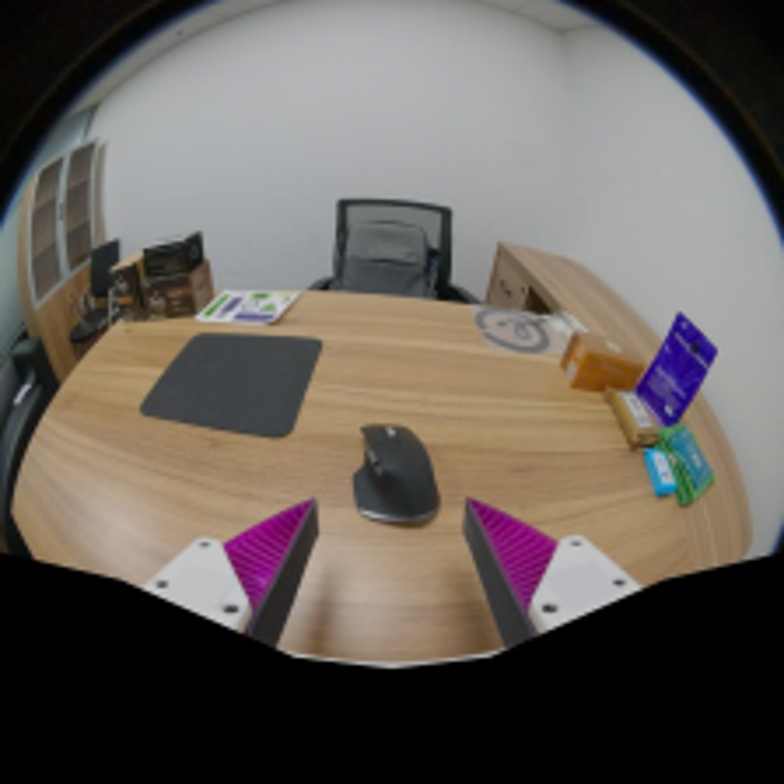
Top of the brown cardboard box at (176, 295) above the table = 3.5 inches.
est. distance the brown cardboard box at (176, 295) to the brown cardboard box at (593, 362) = 31.0 inches.
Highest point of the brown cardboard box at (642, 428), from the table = 1.4 inches.
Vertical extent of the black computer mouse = 1.7 inches.
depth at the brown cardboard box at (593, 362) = 16.6 inches.
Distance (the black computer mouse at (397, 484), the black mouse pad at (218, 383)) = 11.7 inches.
